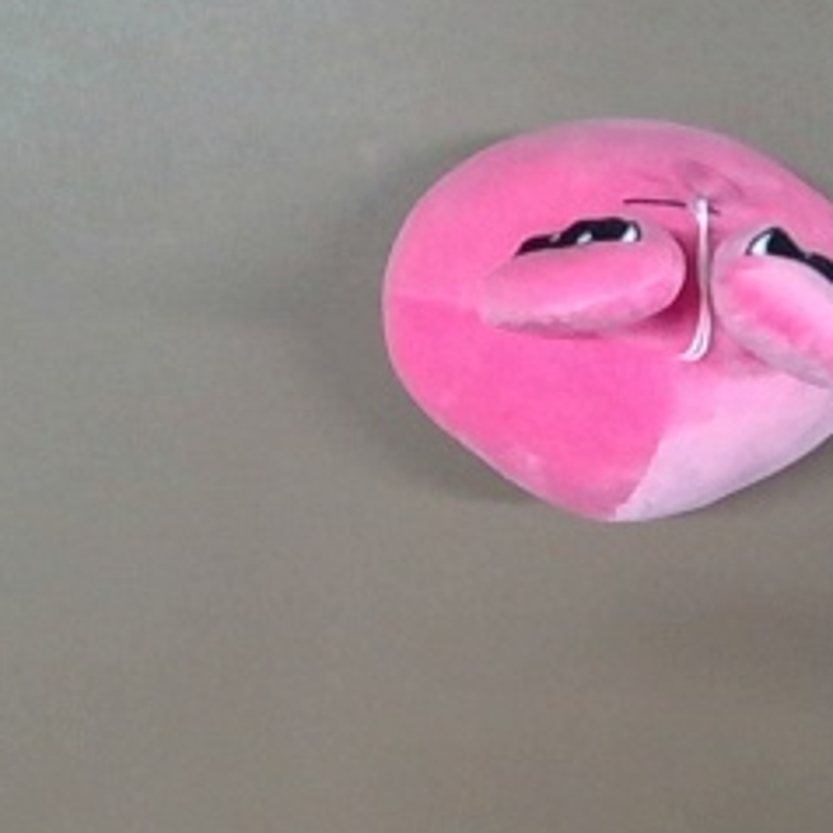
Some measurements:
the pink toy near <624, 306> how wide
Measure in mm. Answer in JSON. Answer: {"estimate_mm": 166}
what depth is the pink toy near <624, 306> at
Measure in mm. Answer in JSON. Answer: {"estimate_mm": 397}
